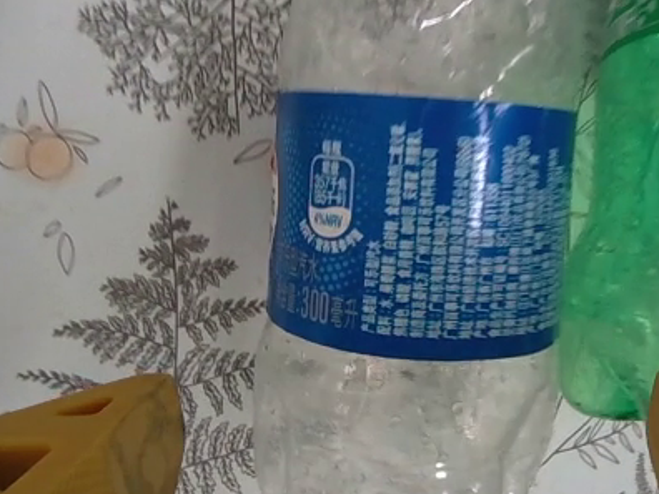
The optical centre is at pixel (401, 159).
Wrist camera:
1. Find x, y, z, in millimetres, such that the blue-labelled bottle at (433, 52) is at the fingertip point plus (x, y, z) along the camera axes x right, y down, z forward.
(3, -52, 9)
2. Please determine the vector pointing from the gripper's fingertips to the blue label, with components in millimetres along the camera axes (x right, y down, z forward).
(1, -27, 9)
